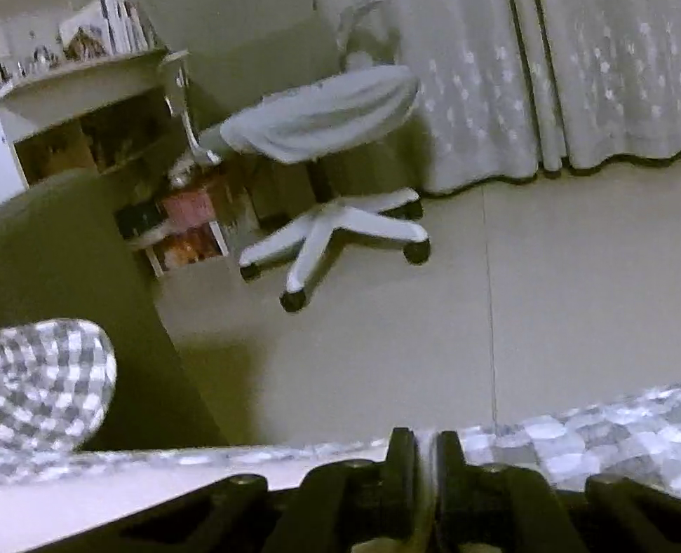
Input: How far is pixel (x=303, y=387) from me, looking through this camera? Measure in inches.
Output: 35.9 inches
Input: Depth reading at pixel (x=460, y=337)? Measure in inches.
Output: 35.5 inches
Input: What's the camera depth reading for pixel (x=288, y=172)? Measure in inches.
Output: 56.0 inches
Input: What is the Euclidean distance between pixel (x=460, y=337) and pixel (x=303, y=387)? Measure in inches.
Output: 11.5 inches
Input: what depth is pixel (x=642, y=249) at
Measure in inches.
Output: 38.2 inches
Input: Is pixel (x=312, y=157) located more distant from the camera compared to pixel (x=625, y=408)? Write 1 for yes and 0 for no.
Output: 1
Input: Find the real distance, not the image one, between pixel (x=288, y=172) and pixel (x=642, y=249). Measure in inches.
Output: 36.4 inches
